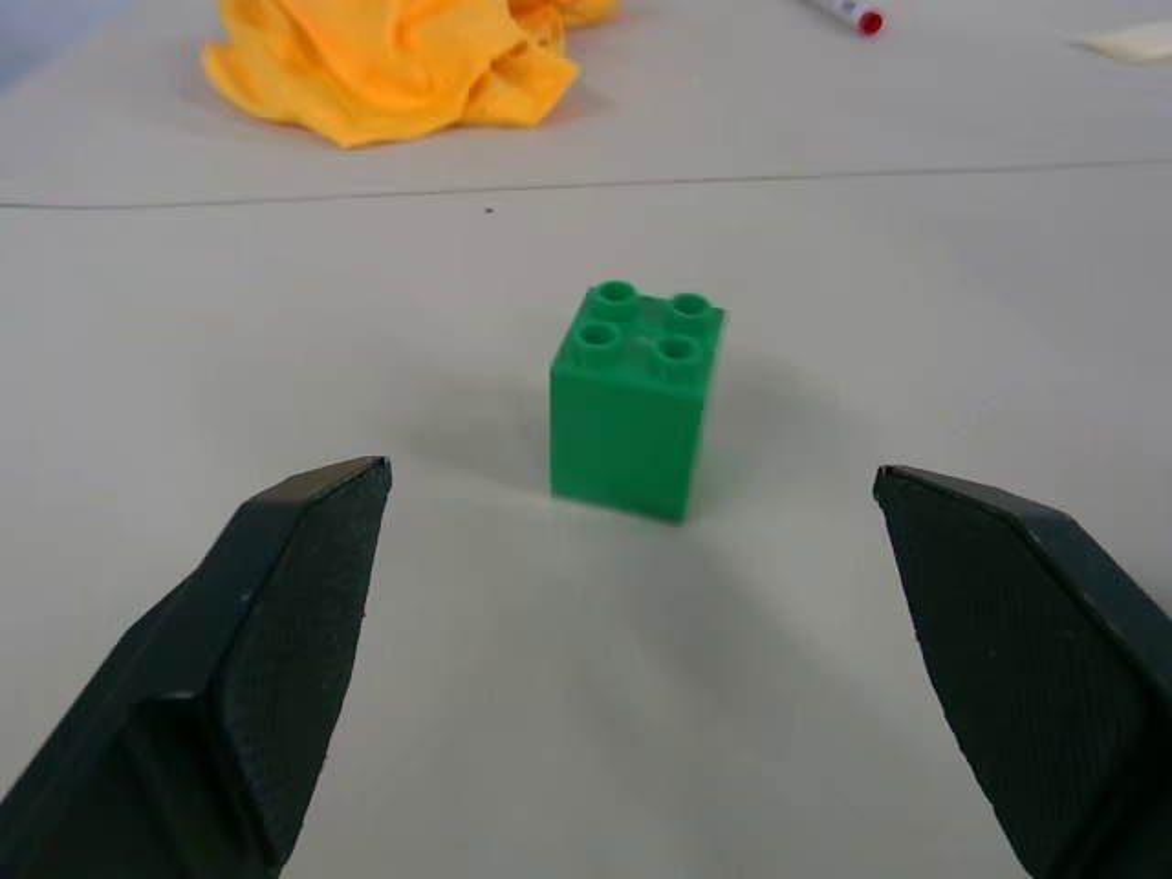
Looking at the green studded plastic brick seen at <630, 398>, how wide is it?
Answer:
3.3 cm
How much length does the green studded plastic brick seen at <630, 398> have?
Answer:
4.9 cm
